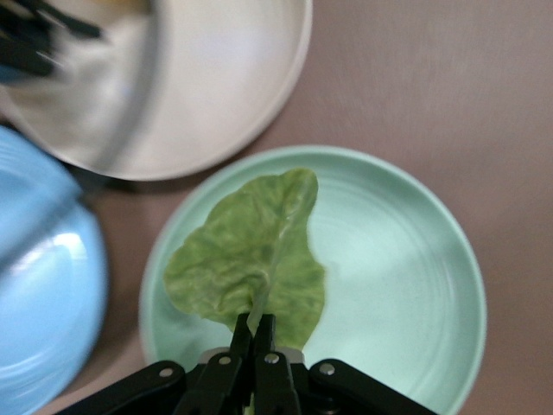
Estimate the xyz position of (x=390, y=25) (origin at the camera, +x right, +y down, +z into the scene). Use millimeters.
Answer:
(74, -120, 218)

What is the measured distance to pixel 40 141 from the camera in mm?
206

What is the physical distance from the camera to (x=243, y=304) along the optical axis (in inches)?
6.07

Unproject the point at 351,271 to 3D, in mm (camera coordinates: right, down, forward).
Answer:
(45, 39, 209)

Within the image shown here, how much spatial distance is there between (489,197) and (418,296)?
0.269 feet

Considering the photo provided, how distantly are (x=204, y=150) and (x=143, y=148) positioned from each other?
0.135 ft

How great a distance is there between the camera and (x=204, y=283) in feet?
0.512

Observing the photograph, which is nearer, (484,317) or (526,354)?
(484,317)

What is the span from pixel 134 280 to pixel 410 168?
20.1 cm

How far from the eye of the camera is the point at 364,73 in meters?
0.219

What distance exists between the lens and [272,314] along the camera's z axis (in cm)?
15.6

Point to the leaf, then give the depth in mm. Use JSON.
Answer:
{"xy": [251, 259], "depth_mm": 153}

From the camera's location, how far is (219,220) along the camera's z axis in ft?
0.521

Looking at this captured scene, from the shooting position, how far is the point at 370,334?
0.208 meters

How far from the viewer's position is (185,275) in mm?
158

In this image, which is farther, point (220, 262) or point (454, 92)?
point (454, 92)

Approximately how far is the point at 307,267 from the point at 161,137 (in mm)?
132

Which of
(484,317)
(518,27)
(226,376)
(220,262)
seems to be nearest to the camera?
(226,376)
